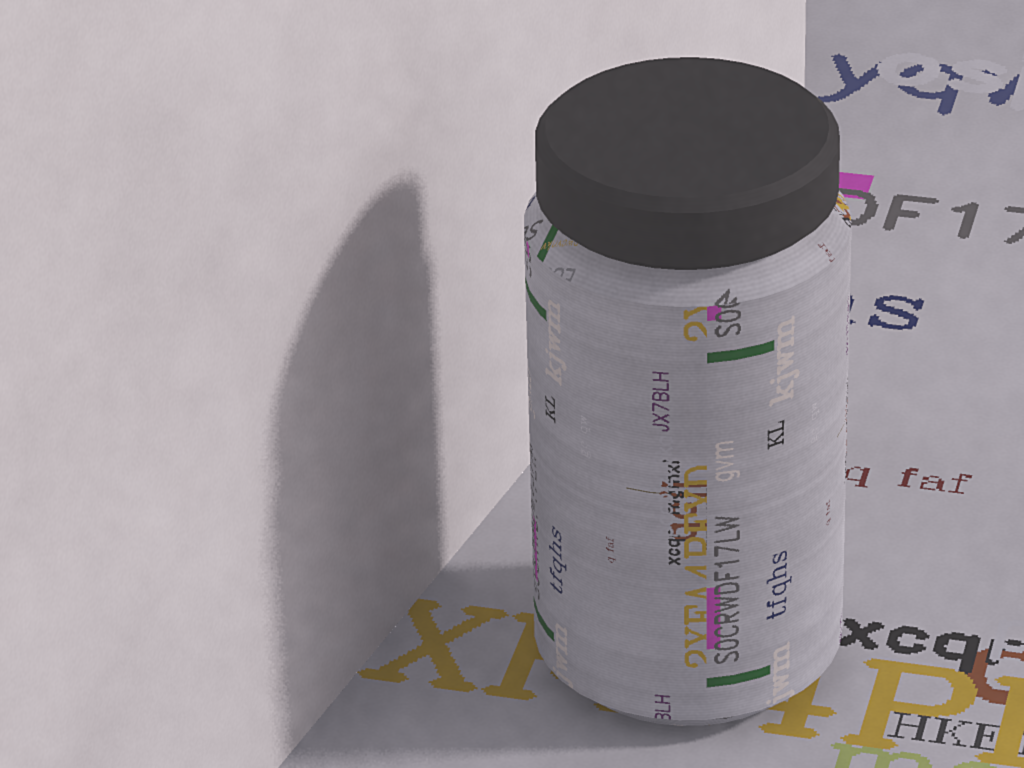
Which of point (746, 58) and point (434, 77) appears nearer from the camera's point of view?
point (434, 77)

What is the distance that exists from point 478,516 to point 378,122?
0.383ft

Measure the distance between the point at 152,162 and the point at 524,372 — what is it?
7.30 inches

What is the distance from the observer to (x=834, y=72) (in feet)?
3.352

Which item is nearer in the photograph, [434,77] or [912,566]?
[434,77]

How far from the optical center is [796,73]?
983 mm

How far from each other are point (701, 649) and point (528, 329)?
6.9 cm

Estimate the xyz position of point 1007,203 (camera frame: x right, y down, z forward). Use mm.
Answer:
(114, -42, 968)

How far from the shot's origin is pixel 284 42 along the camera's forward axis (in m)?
0.734

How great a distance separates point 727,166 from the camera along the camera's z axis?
750 millimetres

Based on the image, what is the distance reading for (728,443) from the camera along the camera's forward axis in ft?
2.510

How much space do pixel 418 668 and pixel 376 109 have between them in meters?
0.118

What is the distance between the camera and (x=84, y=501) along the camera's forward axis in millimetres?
703

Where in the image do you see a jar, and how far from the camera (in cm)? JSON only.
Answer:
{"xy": [687, 388], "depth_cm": 75.8}

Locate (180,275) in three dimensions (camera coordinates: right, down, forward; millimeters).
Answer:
(-57, -19, 717)

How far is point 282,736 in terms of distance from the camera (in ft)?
2.618

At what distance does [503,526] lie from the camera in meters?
0.864
